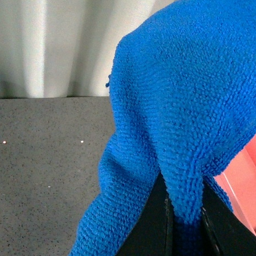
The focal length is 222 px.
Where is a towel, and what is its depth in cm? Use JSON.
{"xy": [204, 101], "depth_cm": 8.6}
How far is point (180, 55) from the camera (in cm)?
11.2
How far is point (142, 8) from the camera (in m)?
0.36
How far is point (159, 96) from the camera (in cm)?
10.1
